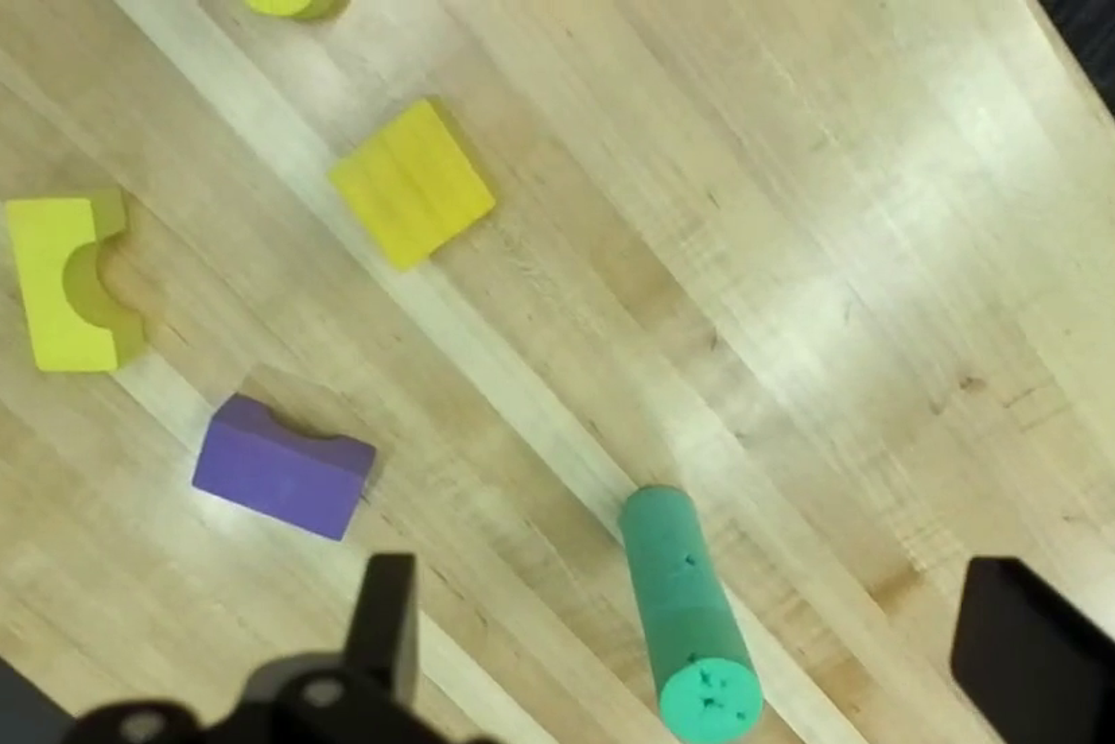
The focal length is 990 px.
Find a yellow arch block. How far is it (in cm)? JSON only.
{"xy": [58, 282], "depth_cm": 43.0}
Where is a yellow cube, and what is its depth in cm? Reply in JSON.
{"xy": [414, 185], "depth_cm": 39.7}
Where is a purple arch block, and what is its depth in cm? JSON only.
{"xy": [284, 468], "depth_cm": 45.9}
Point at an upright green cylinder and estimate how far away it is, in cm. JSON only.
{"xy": [683, 580], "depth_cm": 40.9}
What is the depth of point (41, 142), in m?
0.445
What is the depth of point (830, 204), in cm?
44.2
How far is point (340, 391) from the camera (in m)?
0.486
